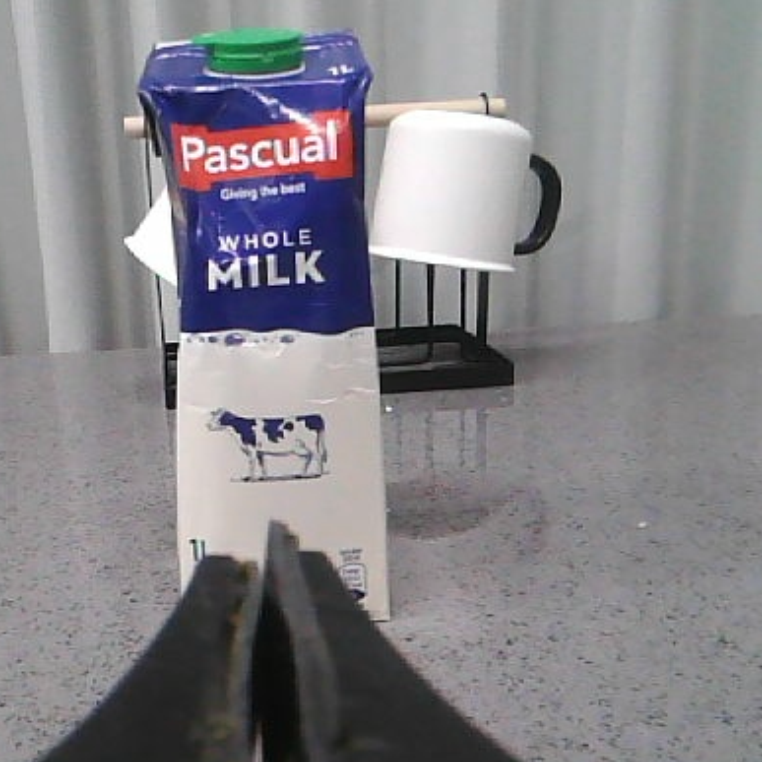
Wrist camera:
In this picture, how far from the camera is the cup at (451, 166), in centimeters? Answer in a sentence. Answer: Relative to the camera, the cup at (451, 166) sits at a depth of 56.0 cm.
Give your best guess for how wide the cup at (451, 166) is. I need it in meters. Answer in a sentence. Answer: The real width of the cup at (451, 166) is roughly 0.087 m.
